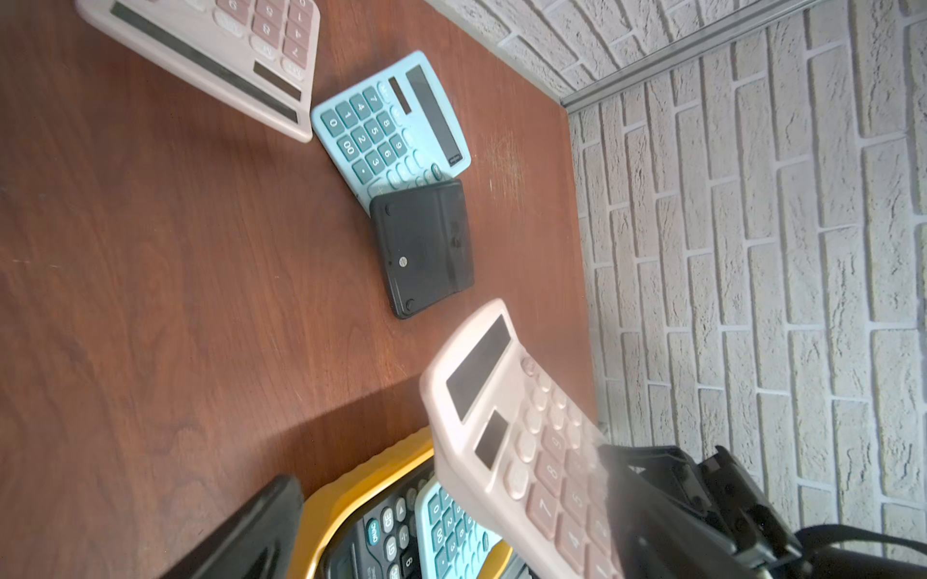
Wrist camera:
(1) Which of the teal calculator seen at <387, 127> or the black calculator seen at <372, 549> would a wiper moving upward from the image's bottom border reach sooner?
Solution: The black calculator.
(2) Which of the teal calculator seen at <387, 127> or the black calculator seen at <372, 549> would a wiper moving upward from the image's bottom border reach sooner?
Solution: The black calculator.
